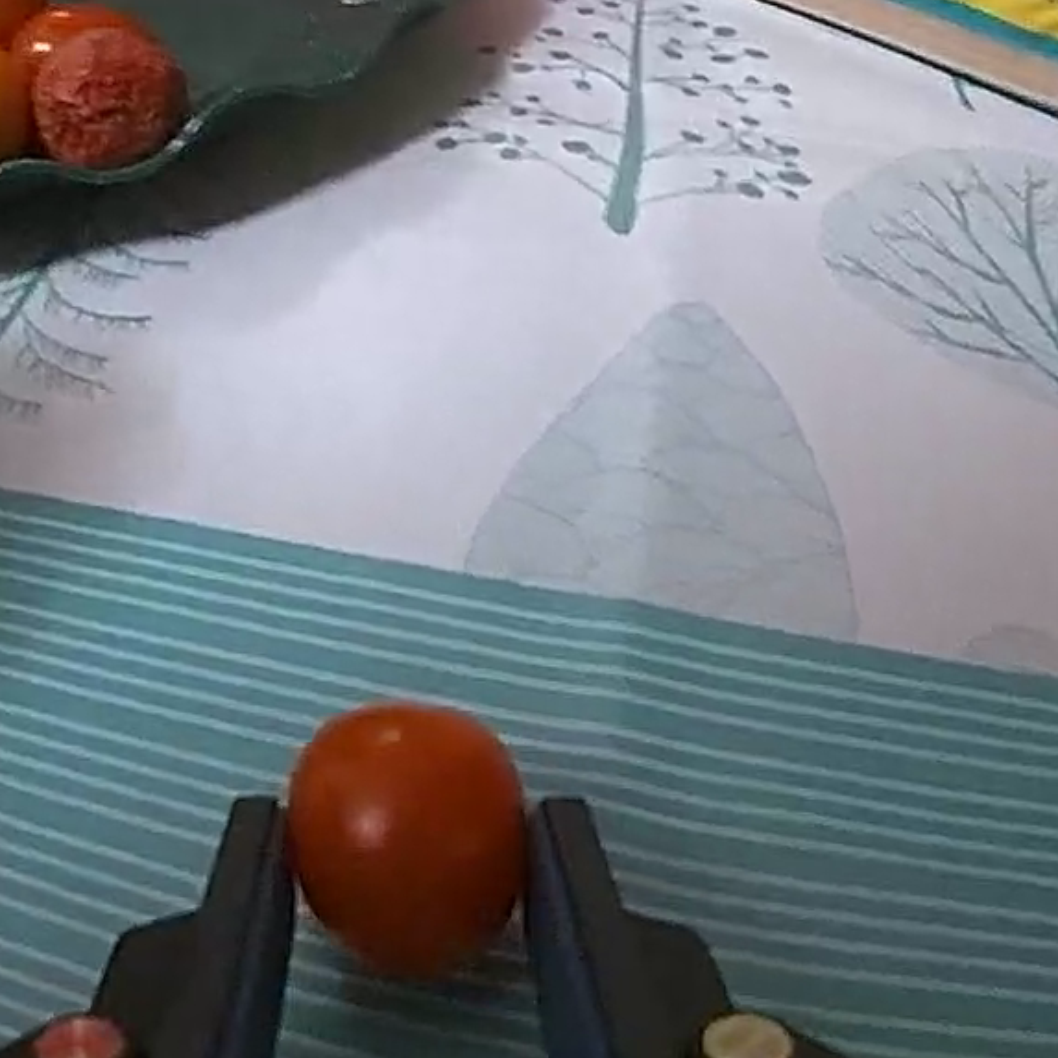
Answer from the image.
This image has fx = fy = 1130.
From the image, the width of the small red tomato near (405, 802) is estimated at 2.4 centimeters.
